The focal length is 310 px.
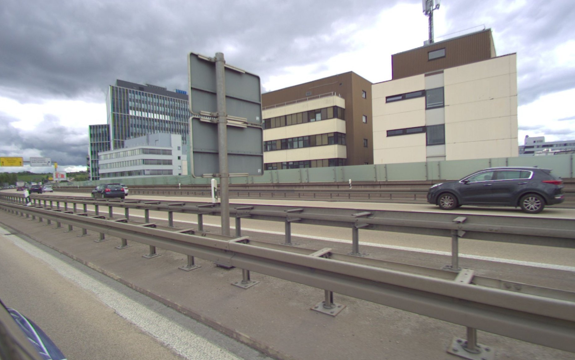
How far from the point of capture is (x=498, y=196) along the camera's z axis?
11637 millimetres

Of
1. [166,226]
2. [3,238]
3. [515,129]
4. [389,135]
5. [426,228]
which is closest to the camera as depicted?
[426,228]

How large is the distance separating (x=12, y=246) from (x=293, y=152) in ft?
163

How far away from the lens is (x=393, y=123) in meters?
38.0

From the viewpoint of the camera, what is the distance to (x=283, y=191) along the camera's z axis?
2249 cm

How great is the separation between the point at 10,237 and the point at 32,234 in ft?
1.87

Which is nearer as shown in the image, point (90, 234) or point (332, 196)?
point (90, 234)

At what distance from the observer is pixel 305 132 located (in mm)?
54857

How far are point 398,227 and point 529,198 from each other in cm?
929

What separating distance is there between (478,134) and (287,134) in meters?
31.5

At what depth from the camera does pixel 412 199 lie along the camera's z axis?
17.7 metres

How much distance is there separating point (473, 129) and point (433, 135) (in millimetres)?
5817

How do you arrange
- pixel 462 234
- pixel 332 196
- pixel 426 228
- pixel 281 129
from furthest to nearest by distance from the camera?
pixel 281 129 > pixel 332 196 > pixel 426 228 > pixel 462 234

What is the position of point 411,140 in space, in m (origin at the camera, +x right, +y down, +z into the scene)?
(14.55, -4.46, 36.80)

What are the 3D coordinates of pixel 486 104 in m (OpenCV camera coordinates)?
(20.51, -7.54, 32.45)

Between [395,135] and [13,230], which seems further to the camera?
[395,135]

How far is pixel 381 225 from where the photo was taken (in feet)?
15.1

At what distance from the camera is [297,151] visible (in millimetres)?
55798

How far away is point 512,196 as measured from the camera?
1118cm

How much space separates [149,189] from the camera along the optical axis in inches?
1555

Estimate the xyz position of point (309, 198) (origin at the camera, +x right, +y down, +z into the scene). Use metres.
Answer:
(1.56, 1.29, 22.72)

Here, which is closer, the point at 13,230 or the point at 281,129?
the point at 13,230

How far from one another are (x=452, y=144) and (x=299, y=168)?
36.4 meters
